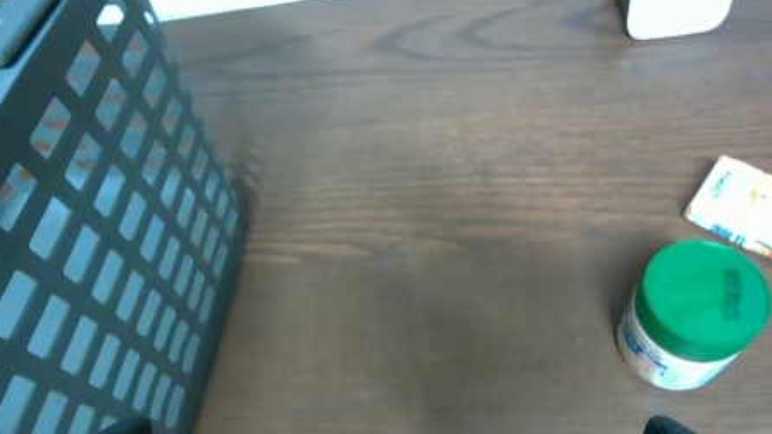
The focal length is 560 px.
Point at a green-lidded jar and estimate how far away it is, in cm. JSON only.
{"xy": [695, 317], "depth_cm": 30.3}
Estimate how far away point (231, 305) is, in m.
0.45
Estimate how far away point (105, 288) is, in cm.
27.8
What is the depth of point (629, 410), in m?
0.36
